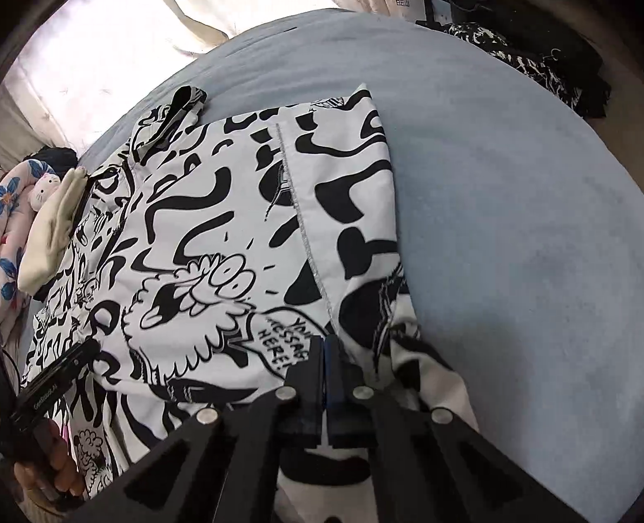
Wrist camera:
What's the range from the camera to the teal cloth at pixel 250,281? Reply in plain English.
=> I can't tell, because I don't see any teal cloth.
Tell me the distance from the camera to the surface at 362,173. Reply in plain English.
=> About 15.5 cm.
